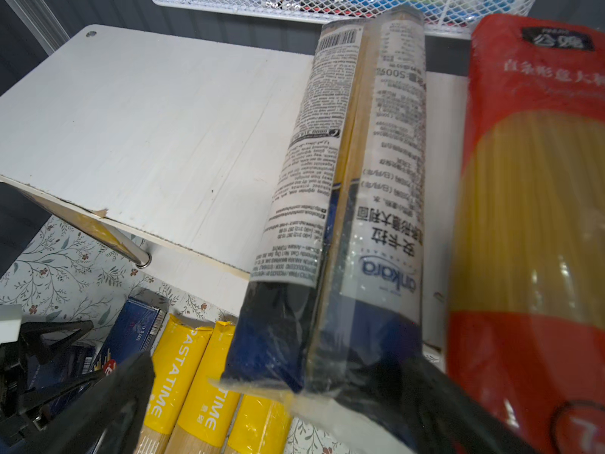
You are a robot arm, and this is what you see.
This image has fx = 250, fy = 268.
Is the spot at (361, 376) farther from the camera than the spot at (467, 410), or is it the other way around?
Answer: Ranking the spot at (361, 376) and the spot at (467, 410) by depth, the farther comes out as the spot at (361, 376).
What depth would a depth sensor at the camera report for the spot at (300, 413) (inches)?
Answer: The spot at (300, 413) sits 3.9 inches from the camera.
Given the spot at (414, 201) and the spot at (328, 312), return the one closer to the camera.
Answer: Looking at the spot at (414, 201) and the spot at (328, 312), what sits nearer the lens is the spot at (328, 312).
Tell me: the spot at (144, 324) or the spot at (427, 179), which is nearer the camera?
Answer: Between the spot at (144, 324) and the spot at (427, 179), the one that comes first in depth is the spot at (427, 179).
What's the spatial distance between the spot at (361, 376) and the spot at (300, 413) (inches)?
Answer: In the real scene, the spot at (361, 376) and the spot at (300, 413) are separated by 1.1 inches, point to point.
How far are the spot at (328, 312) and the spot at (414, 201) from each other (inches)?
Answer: The distance of the spot at (328, 312) from the spot at (414, 201) is about 2.7 inches.
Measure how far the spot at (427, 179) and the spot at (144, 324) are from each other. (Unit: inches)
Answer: The spot at (427, 179) and the spot at (144, 324) sit about 18.8 inches from each other.
